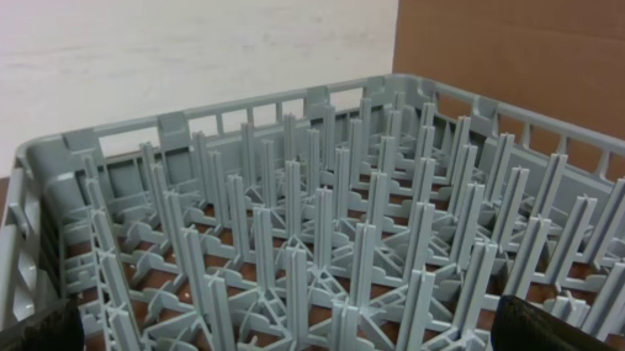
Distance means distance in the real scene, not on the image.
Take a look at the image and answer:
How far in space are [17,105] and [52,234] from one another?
237mm

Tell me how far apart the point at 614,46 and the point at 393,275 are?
314 millimetres

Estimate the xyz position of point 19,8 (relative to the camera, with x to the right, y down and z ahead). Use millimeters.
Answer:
(-339, -194, 445)

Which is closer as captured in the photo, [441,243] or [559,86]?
[441,243]

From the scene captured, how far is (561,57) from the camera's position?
45.4cm

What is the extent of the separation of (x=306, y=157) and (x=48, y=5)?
354mm

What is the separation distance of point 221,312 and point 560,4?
466mm

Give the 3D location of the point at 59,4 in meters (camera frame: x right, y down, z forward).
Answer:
(-0.302, -0.205, 0.463)

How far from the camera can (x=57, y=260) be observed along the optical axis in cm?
32.8

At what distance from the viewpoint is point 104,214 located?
276 mm

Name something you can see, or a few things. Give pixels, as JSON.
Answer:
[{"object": "grey dishwasher rack", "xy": [306, 274]}]

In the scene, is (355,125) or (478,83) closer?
(355,125)

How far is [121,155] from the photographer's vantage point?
1.397 ft

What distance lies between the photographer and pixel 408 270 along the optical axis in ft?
1.088

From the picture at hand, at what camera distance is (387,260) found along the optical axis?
34.8cm

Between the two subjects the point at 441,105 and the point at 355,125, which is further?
the point at 441,105

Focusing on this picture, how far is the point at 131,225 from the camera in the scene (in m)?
0.373

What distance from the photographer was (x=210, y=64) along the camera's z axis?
1.898ft
